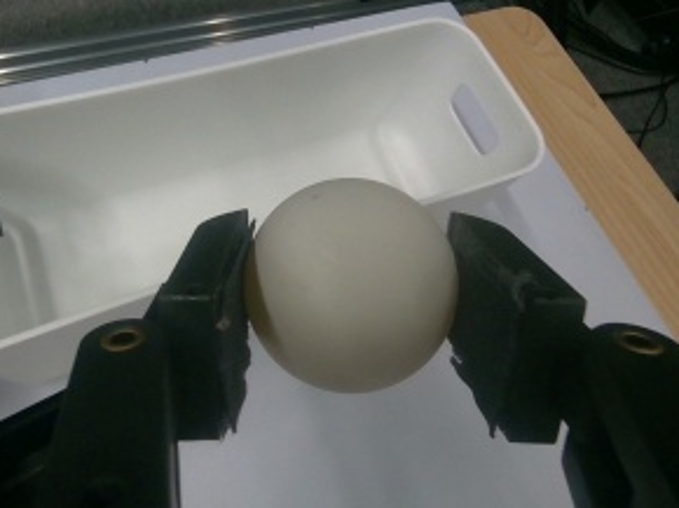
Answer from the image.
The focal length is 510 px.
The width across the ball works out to 0.036 metres.
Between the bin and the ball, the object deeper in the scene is the bin.
